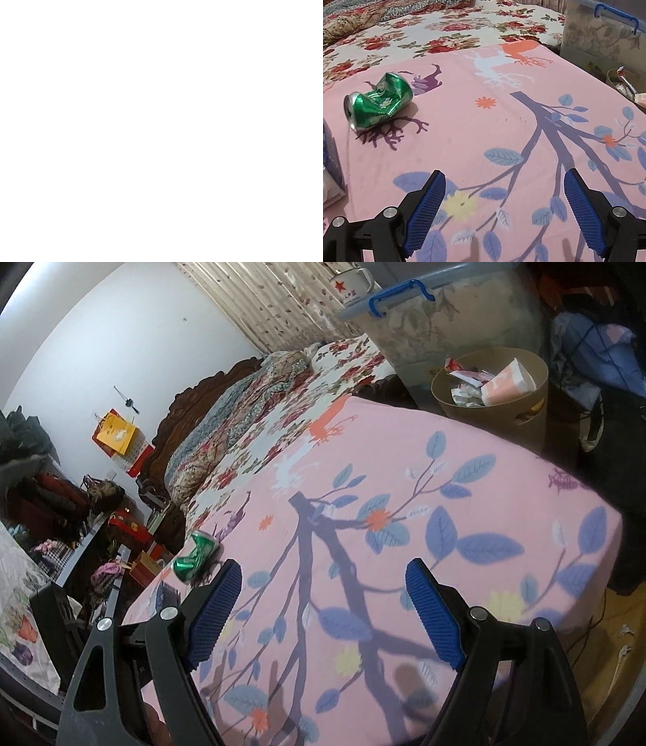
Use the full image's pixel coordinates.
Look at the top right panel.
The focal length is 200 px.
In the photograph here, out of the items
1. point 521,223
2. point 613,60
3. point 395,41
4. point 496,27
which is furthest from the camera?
point 496,27

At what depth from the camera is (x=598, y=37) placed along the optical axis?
521 mm

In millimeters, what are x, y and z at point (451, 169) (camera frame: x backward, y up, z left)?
(-219, -44, 38)

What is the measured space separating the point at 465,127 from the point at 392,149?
103mm

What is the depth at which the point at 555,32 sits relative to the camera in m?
0.892

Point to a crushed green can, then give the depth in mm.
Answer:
(379,101), 254 mm

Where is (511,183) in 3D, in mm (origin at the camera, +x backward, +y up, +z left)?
(-209, -57, -28)

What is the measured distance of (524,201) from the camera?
19.2cm

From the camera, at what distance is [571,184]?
9.8 cm

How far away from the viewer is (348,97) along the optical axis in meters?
0.223

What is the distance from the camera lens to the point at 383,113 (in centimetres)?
24.2

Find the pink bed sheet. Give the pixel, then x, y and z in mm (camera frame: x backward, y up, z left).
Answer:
[511, 133], at (-264, -4, -36)

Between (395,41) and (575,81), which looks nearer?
(575,81)

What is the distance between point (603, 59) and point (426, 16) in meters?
1.101

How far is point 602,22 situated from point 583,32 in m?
0.086

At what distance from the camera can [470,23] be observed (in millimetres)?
937

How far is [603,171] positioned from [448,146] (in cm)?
20.1

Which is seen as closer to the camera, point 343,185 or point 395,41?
point 343,185

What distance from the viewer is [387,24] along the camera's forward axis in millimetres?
1023
